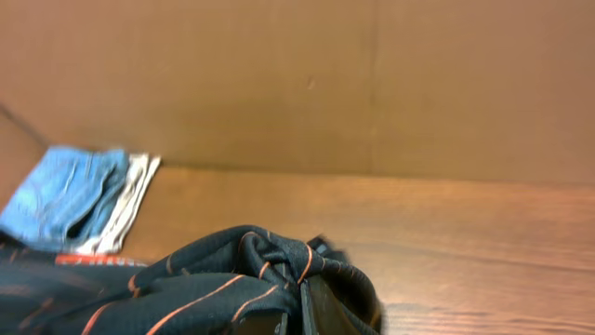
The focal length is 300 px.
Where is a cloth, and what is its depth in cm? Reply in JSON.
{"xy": [57, 213], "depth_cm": 59.2}
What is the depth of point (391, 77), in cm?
45.4
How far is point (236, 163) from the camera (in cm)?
70.6
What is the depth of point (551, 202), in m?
0.535
